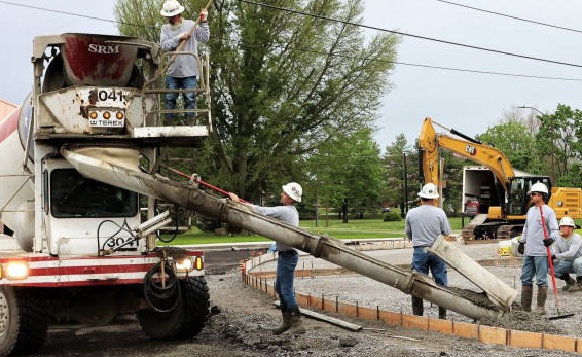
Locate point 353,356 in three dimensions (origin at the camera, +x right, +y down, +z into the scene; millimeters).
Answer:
(671, 1921, 9045)

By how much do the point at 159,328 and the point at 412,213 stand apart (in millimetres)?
3757

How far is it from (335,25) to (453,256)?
32.0 metres

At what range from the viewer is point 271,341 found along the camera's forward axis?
10.1 meters

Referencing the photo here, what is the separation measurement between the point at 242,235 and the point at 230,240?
5.63 meters

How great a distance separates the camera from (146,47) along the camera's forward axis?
10.7 m

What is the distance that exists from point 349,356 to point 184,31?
5.00m

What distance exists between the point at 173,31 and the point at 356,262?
410 centimetres

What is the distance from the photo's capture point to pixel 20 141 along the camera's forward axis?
11.4 m

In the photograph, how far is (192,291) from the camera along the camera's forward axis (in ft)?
34.4

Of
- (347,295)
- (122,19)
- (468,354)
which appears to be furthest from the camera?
(122,19)

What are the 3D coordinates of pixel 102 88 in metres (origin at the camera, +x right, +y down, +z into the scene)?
(-2.28, -1.08, 10.09)

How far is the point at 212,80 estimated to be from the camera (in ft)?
129

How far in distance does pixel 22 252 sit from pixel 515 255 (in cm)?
1489

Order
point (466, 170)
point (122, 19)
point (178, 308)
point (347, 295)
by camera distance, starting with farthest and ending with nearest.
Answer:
point (122, 19)
point (466, 170)
point (347, 295)
point (178, 308)

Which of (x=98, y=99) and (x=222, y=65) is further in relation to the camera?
(x=222, y=65)

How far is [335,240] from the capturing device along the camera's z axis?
10128 millimetres

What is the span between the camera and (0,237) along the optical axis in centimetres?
1195

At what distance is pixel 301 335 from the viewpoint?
10.3 meters

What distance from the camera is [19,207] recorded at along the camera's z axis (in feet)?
37.1

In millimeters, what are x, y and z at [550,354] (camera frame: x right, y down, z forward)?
(2686, 1820, 8705)

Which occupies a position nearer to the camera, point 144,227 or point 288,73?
point 144,227

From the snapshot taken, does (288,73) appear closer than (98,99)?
No
